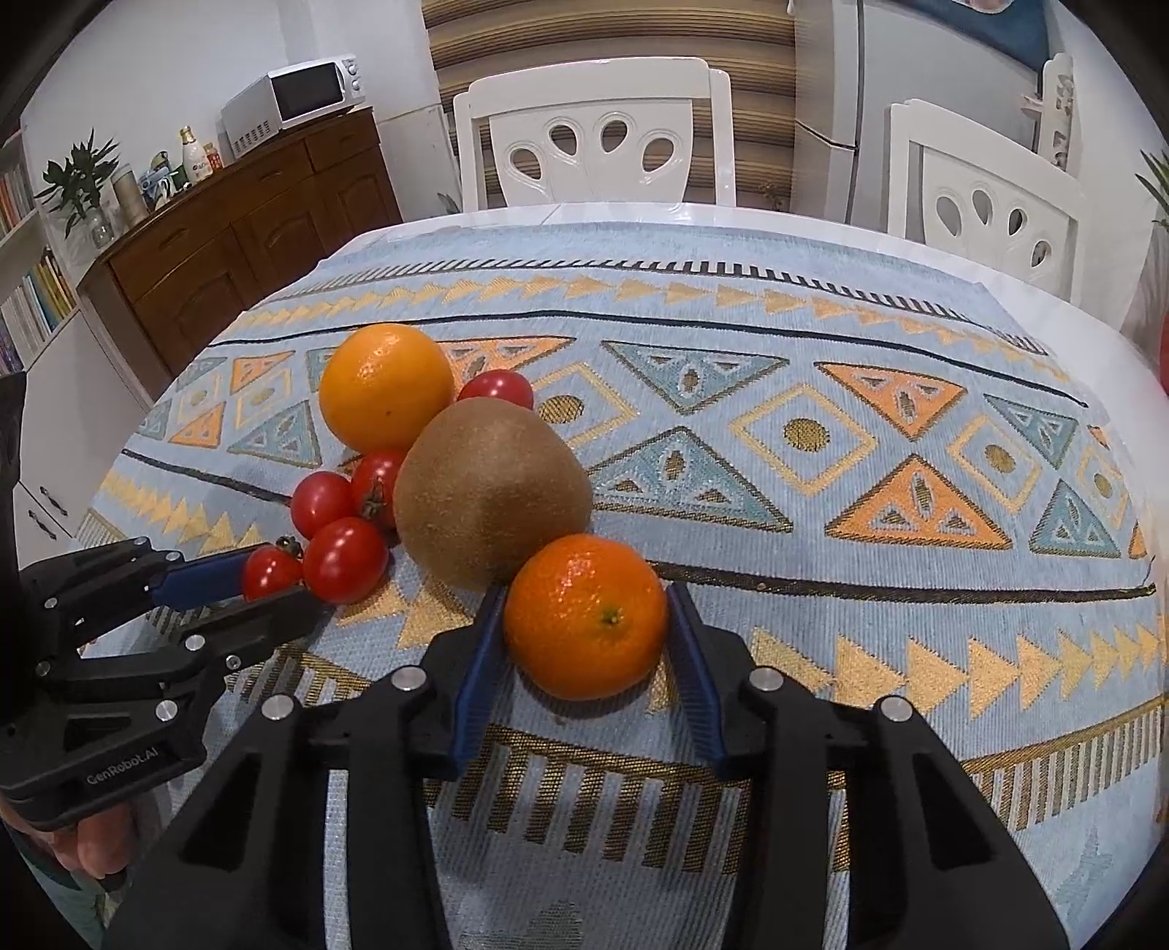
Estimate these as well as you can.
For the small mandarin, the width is 4.0 cm.
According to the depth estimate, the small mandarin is 9.8 cm from the camera.
